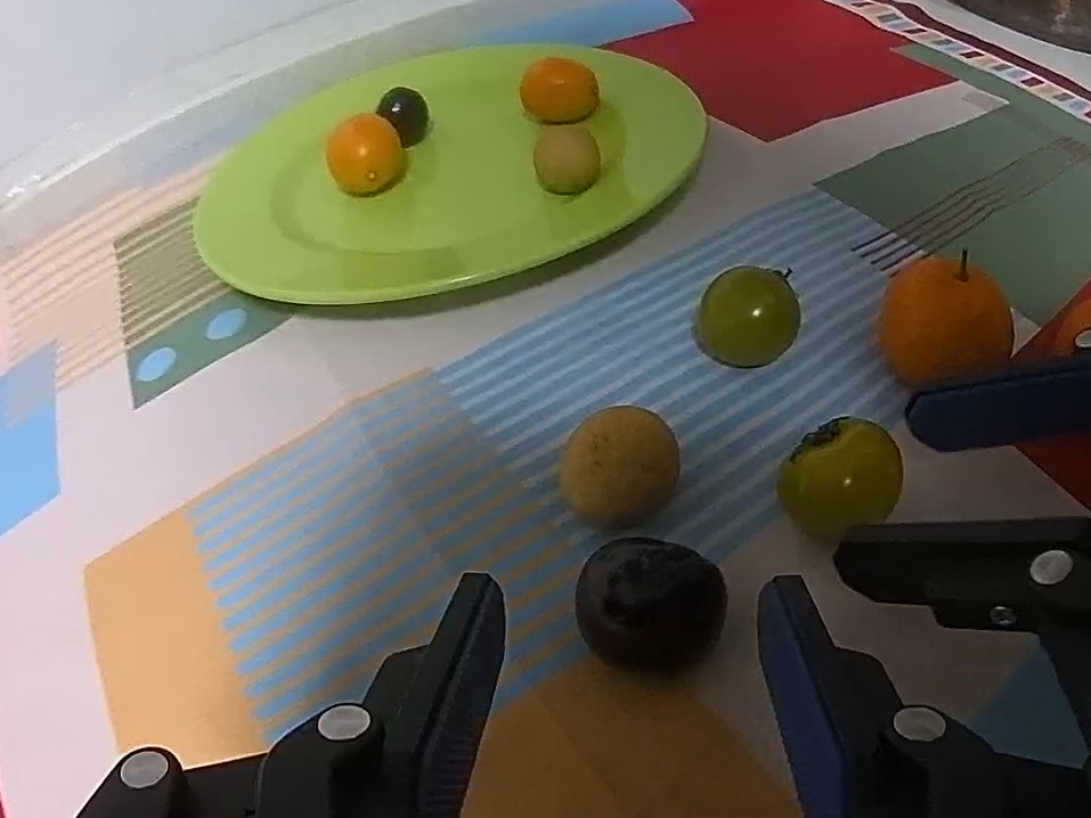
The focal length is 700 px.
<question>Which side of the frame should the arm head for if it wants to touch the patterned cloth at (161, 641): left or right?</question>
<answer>Left</answer>
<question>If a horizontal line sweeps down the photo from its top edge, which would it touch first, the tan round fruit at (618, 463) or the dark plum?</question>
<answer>The tan round fruit</answer>
